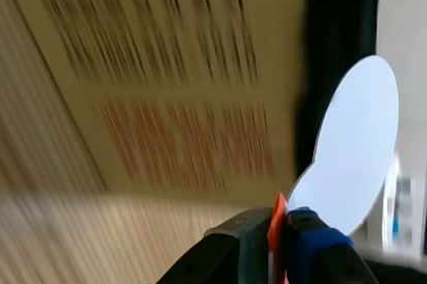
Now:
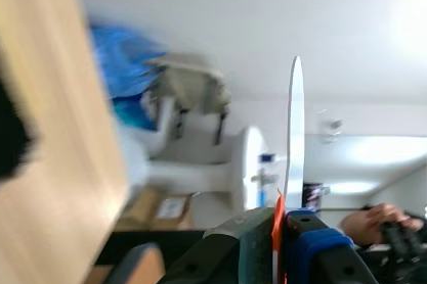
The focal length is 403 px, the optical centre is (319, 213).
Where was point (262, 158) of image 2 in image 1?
[400, 186]
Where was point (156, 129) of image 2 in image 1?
hidden
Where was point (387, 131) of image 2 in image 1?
out of view
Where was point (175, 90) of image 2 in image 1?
hidden
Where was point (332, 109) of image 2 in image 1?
out of view
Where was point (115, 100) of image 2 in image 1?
hidden
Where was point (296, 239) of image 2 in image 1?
on the gripper
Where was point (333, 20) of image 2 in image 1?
out of view
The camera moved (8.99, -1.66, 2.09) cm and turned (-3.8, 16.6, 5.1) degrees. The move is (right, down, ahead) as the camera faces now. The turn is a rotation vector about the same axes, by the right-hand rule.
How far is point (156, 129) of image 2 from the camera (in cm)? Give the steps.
Match in image 1: hidden, so can't triangulate
Depth: about 226.0 cm
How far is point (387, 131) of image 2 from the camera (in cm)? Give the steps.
Match in image 1: out of view, so can't triangulate
Depth: about 258.4 cm
